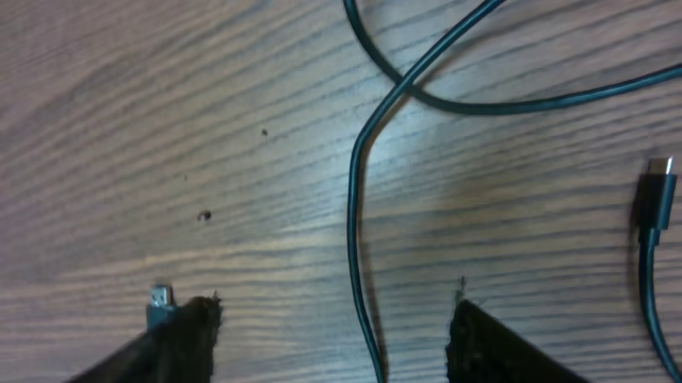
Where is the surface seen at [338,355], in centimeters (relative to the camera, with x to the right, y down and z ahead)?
(0.0, 9.3, 19.2)

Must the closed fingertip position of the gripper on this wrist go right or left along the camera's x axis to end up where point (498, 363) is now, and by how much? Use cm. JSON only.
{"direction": "right", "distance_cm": 3.3}

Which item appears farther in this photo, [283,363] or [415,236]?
[283,363]

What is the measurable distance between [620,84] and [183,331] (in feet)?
0.595

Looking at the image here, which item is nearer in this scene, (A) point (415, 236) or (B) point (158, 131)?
(A) point (415, 236)

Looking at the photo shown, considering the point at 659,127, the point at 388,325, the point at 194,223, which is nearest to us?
the point at 659,127

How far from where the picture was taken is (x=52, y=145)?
22.2 centimetres

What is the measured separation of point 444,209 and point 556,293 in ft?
0.211

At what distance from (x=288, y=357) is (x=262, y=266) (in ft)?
0.184

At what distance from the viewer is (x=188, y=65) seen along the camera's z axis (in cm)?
19.1

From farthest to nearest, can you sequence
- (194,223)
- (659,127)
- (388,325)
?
1. (194,223)
2. (388,325)
3. (659,127)

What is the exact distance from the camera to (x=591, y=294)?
0.515 feet

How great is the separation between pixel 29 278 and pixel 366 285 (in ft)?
0.793

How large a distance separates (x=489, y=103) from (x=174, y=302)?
212 mm

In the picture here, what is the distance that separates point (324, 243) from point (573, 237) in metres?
0.118

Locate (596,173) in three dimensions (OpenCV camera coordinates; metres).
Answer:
(0.113, -0.007, 0.150)

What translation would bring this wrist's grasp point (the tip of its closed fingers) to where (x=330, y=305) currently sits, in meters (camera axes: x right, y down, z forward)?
(-0.004, 0.029, 0.094)

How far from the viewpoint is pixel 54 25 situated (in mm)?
209

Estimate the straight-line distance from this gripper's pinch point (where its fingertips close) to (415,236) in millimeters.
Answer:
88

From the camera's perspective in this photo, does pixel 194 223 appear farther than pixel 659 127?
Yes

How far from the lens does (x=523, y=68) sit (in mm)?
152

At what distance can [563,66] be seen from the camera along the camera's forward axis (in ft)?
0.486

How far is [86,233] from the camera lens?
8.84 inches

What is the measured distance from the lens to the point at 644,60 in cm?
14.1

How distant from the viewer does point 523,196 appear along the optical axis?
15.9 cm

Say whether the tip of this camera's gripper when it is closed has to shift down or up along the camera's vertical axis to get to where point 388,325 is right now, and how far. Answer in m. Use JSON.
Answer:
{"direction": "down", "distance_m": 0.037}

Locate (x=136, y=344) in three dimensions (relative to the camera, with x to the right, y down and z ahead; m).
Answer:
(-0.038, 0.029, 0.065)
